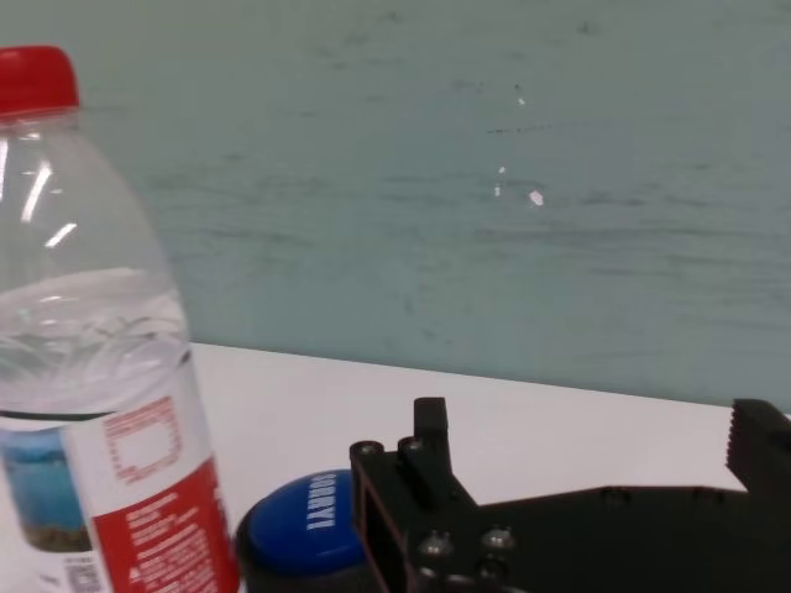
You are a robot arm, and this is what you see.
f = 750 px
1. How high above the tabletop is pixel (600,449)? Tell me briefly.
Measured up from the tabletop, pixel (600,449) is at 0.0 inches.
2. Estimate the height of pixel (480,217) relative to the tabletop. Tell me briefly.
Relative to the tabletop, the height of pixel (480,217) is 4.3 inches.
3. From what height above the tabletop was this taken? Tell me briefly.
The lens's height over the tabletop is 8.2 inches.
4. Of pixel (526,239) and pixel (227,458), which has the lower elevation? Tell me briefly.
The one that's lower is pixel (227,458).
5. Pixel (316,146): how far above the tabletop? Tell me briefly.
Measured up from the tabletop, pixel (316,146) is at 6.4 inches.
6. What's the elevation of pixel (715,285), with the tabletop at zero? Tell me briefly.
Relative to the tabletop, the height of pixel (715,285) is 2.8 inches.
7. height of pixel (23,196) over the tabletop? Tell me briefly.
Pixel (23,196) is 7.4 inches above the tabletop.
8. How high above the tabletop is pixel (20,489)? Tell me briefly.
Measured up from the tabletop, pixel (20,489) is at 4.1 inches.
